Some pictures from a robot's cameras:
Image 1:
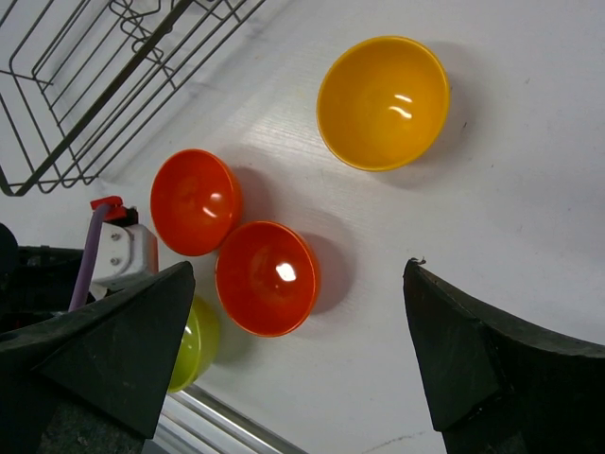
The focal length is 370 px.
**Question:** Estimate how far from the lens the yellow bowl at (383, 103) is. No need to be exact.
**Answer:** 34 centimetres

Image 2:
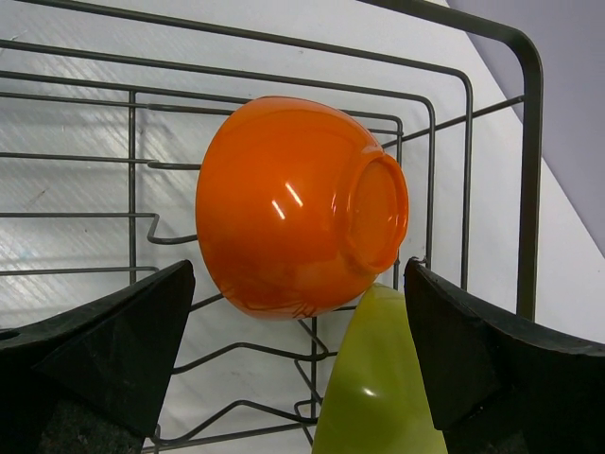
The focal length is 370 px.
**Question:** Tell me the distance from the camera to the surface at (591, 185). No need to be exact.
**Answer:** 32 centimetres

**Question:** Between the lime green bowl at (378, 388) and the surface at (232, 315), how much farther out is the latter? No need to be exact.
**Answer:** 10 centimetres

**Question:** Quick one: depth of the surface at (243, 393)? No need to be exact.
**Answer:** 25 centimetres

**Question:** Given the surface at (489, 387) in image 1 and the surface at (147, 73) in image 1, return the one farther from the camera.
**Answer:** The surface at (147, 73) in image 1

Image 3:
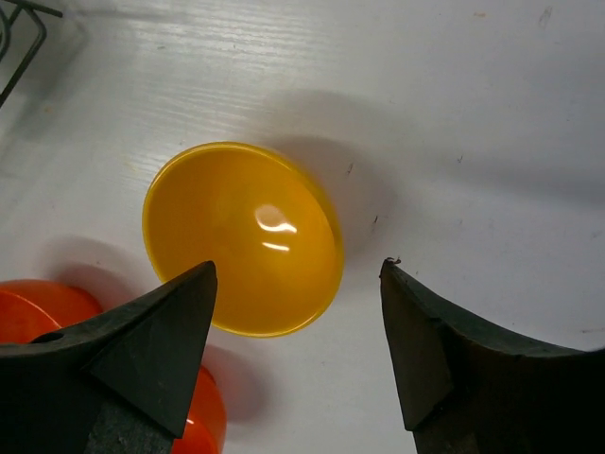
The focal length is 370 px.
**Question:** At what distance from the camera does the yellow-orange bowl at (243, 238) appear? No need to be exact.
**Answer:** 24 centimetres

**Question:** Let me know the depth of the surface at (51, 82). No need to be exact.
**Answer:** 24 centimetres

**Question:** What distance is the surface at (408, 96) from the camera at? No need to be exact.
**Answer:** 20 centimetres

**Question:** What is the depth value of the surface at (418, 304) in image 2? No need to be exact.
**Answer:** 13 centimetres

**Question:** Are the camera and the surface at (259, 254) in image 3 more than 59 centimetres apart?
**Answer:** No

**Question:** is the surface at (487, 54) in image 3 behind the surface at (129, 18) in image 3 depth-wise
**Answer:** No

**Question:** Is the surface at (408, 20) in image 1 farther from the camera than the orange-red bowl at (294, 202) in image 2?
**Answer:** Yes

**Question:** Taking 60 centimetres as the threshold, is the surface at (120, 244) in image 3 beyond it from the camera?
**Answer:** No

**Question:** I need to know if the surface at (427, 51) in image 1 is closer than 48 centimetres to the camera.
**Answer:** Yes

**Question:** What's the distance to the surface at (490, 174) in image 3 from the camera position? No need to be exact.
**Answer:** 20 centimetres

